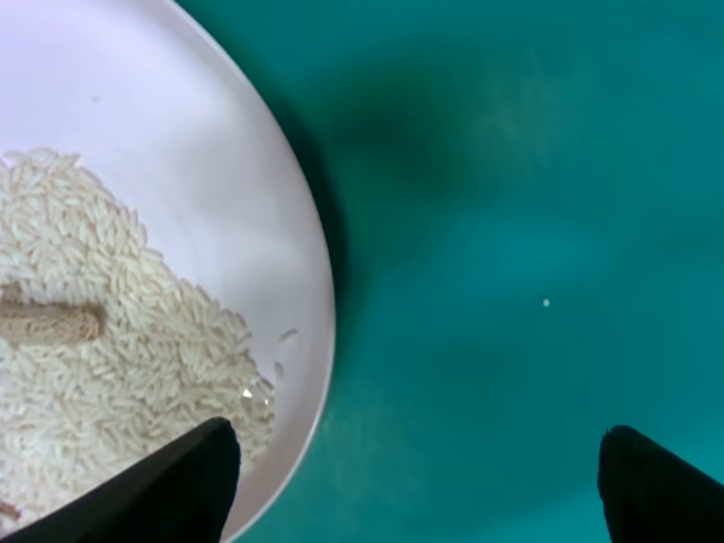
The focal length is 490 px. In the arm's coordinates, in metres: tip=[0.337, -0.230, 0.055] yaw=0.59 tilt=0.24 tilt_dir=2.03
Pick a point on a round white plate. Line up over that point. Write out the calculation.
Round white plate: pixel (95, 77)
Where the gripper would land: (412, 343)
Gap right in the picture ~ -0.085 m
Gap up in the picture ~ 0.076 m
Picture right, in the arm's axes = (cos(yaw), sin(yaw)) = (cos(0.59), sin(0.59)) = (0.831, 0.556)
Picture up, in the arm's axes = (-sin(yaw), cos(yaw)) = (-0.556, 0.831)
Move = gap right * picture right + gap up * picture up = -0.085 * (0.831, 0.556) + 0.076 * (-0.556, 0.831) = (-0.113, 0.016) m
Target = tip + move = (0.337, -0.230) + (-0.113, 0.016) = (0.224, -0.214) m
Distance to move = sqrt((-0.113)**2 + 0.016**2) = 0.114 m
Lined up to begin with (within 0.02 m)? 0.114 >= 0.02, so no
